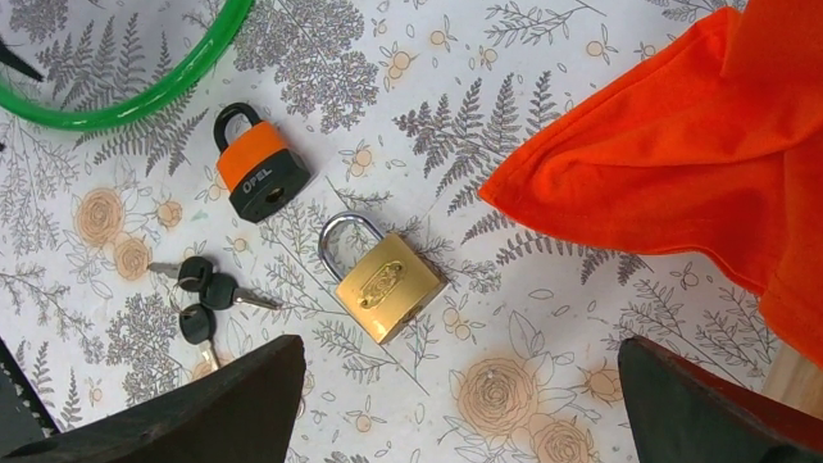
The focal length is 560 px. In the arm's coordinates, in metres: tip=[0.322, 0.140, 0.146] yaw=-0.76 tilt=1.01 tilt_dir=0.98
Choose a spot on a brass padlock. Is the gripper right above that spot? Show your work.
Brass padlock: pixel (392, 284)
Going straight down, the gripper lands at: (535, 345)
Offset right in the picture ≈ -0.072 m
Offset up in the picture ≈ 0.032 m
Picture right, in the arm's axes = (cos(yaw), sin(yaw)) = (cos(-0.76), sin(-0.76)) = (0.725, -0.689)
Picture up, in the arm's axes = (-sin(yaw), cos(yaw)) = (0.689, 0.725)
Move = offset right × picture right + offset up × picture up = -0.072 × (0.725, -0.689) + 0.032 × (0.689, 0.725) = (-0.030, 0.073) m
Target = tip + move = (0.322, 0.140) + (-0.030, 0.073) = (0.292, 0.213) m
Distance to move = √((-0.030)² + 0.073²) = 0.079 m
Lined up (within 0.02 m)? 0.079 ≥ 0.02, so no
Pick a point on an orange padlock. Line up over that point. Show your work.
Orange padlock: pixel (260, 168)
Going straight down, the gripper lands at: (535, 345)
Offset right in the picture ≈ -0.148 m
Offset up in the picture ≈ 0.099 m
Picture right, in the arm's axes = (cos(yaw), sin(yaw)) = (cos(-0.76), sin(-0.76)) = (0.725, -0.689)
Picture up, in the arm's axes = (-sin(yaw), cos(yaw)) = (0.689, 0.725)
Move = offset right × picture right + offset up × picture up = -0.148 × (0.725, -0.689) + 0.099 × (0.689, 0.725) = (-0.039, 0.174) m
Target = tip + move = (0.322, 0.140) + (-0.039, 0.174) = (0.283, 0.314) m
Distance to move = √((-0.039)² + 0.174²) = 0.178 m
Lined up before the move (within 0.02 m)? 0.178 ≥ 0.02, so no
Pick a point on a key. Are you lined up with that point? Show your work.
Key: pixel (196, 316)
Going straight down, the gripper lands at: (535, 345)
Offset right in the picture ≈ -0.203 m
Offset up in the picture ≈ 0.018 m
Picture right, in the arm's axes = (cos(yaw), sin(yaw)) = (cos(-0.76), sin(-0.76)) = (0.725, -0.689)
Picture up, in the arm's axes = (-sin(yaw), cos(yaw)) = (0.689, 0.725)
Move = offset right × picture right + offset up × picture up = -0.203 × (0.725, -0.689) + 0.018 × (0.689, 0.725) = (-0.135, 0.153) m
Target = tip + move = (0.322, 0.140) + (-0.135, 0.153) = (0.187, 0.293) m
Distance to move = √((-0.135)² + 0.153²) = 0.204 m
Lined up (within 0.02 m)? 0.204 ≥ 0.02, so no
